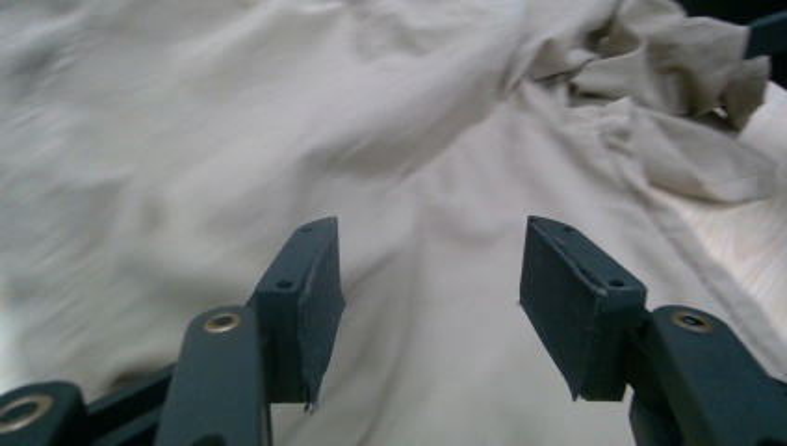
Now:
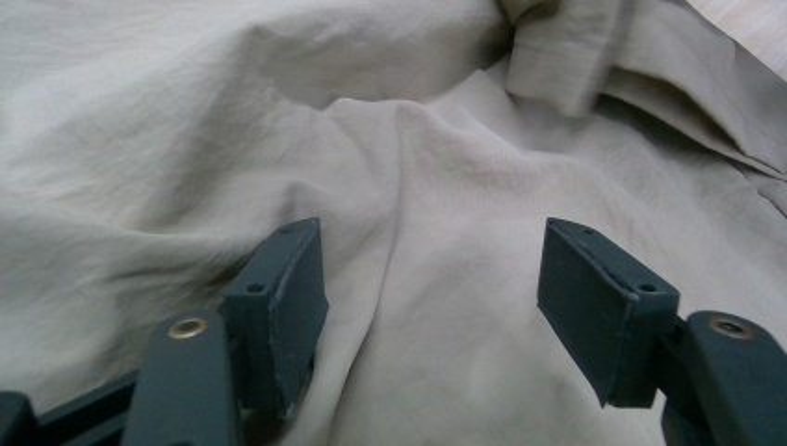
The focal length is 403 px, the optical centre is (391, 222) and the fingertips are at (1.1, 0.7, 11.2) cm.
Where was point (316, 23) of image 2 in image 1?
[353, 140]
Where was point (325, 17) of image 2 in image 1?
[360, 135]
